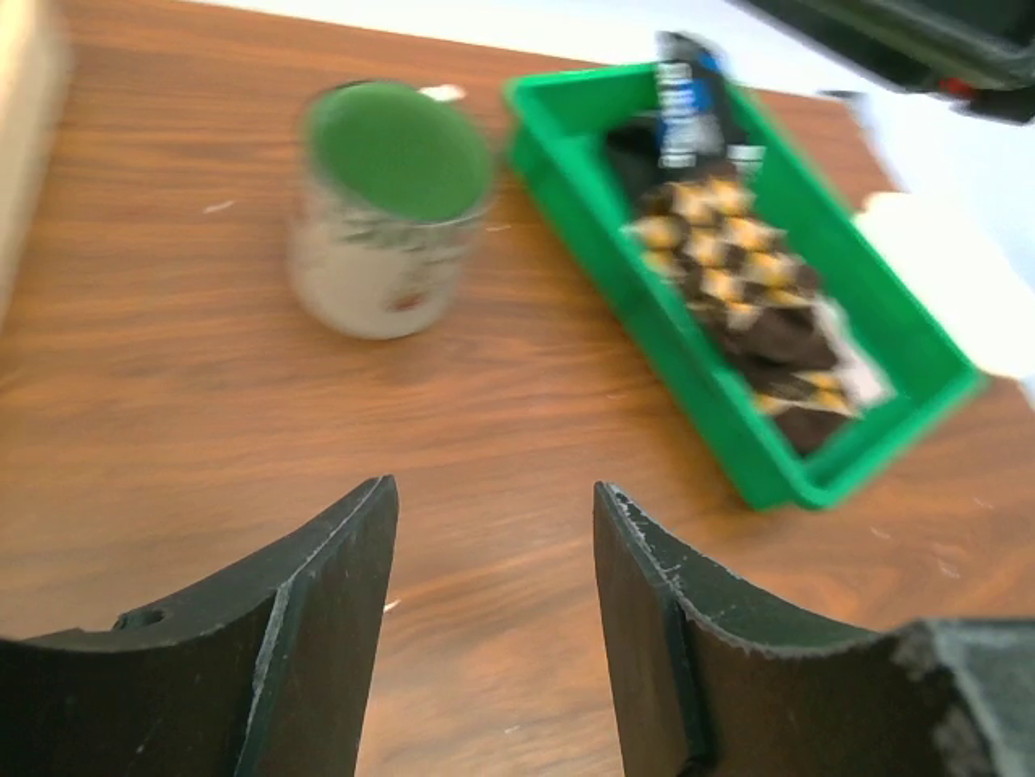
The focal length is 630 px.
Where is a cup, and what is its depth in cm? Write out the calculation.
Position in the image: (397, 165)
Edges: (377, 337), (406, 86)
Apparent size = √((406 - 377)² + (337 - 86)²) = 253 px
Actual size ≈ 14.5 cm
Distance from the camera = focal length × actual size / apparent size = 630 × 14.5 / 253 = 36.1 cm
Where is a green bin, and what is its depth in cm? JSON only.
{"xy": [566, 112], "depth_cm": 51.3}
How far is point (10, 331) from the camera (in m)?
0.327
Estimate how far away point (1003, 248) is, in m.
0.681
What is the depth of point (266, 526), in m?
0.325
